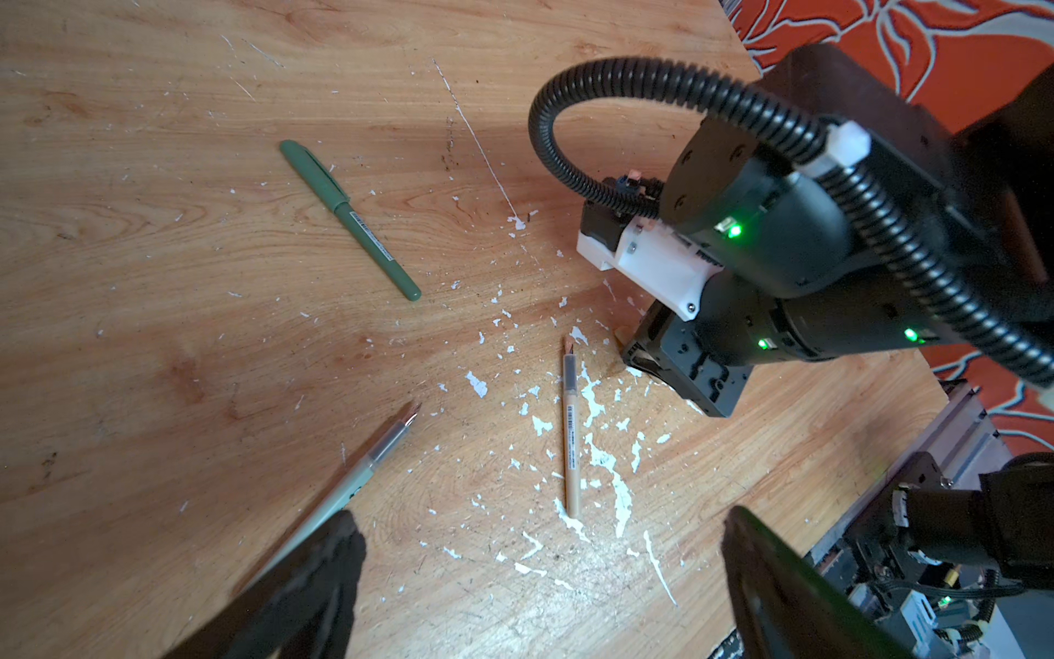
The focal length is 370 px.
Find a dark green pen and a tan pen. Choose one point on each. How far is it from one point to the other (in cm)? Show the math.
Dark green pen: at (302, 158), depth ≈ 26.3 cm
Tan pen: at (572, 476), depth ≈ 26.5 cm
Offset in the image plane ≈ 28.7 cm
Depth offset = 26.5 − 26.3 = 0.2 cm
Straight-line distance = √(offset in the image plane² + depth offset²) = √(28.7² + 0.2²) = 28.7 cm
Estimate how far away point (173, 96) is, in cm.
25.4
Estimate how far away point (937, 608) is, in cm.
37.6
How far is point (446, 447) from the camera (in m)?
0.248
